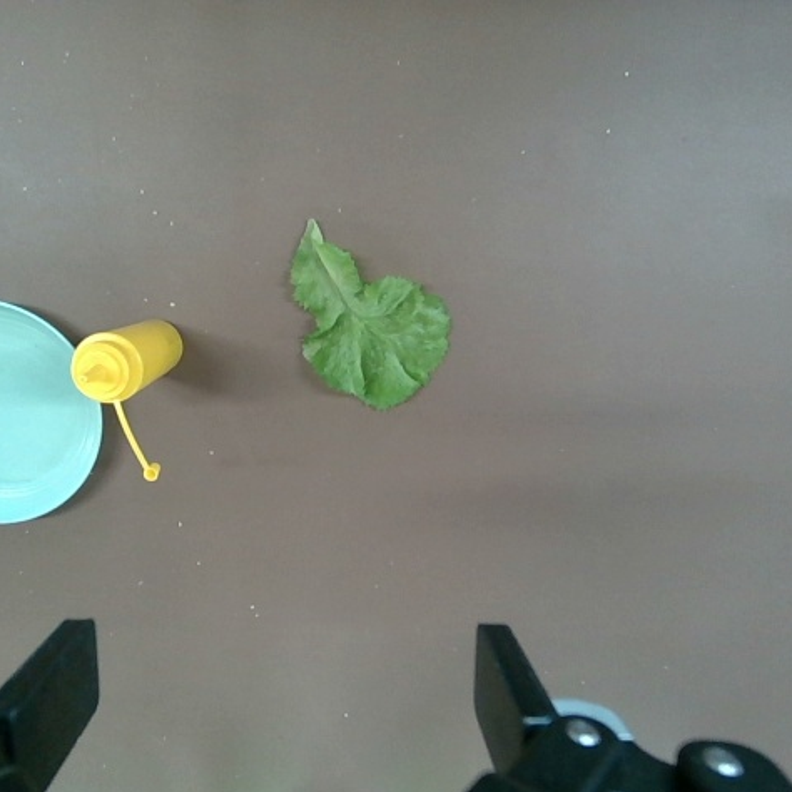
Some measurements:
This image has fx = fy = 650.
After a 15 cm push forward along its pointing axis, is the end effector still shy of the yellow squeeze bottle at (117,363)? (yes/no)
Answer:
Yes
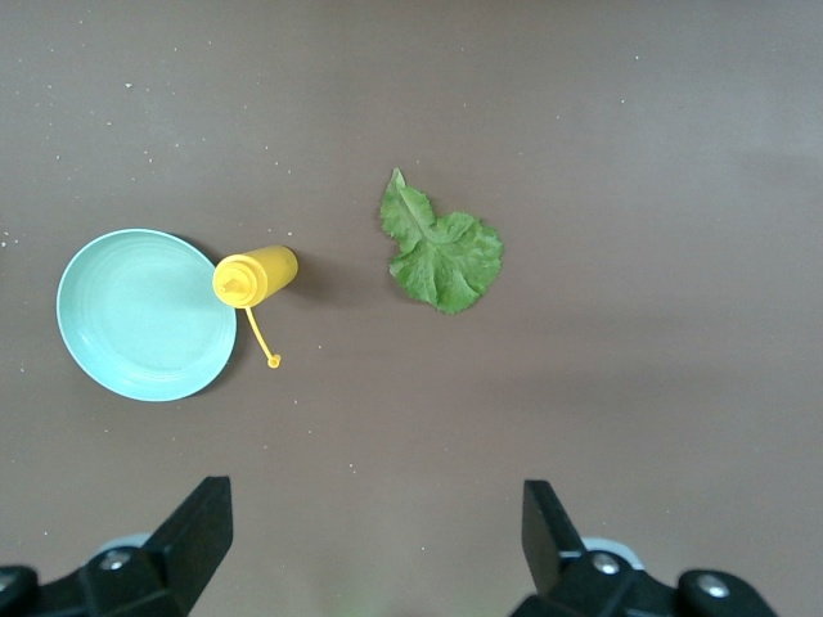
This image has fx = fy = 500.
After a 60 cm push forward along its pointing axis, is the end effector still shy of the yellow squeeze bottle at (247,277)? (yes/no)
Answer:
No
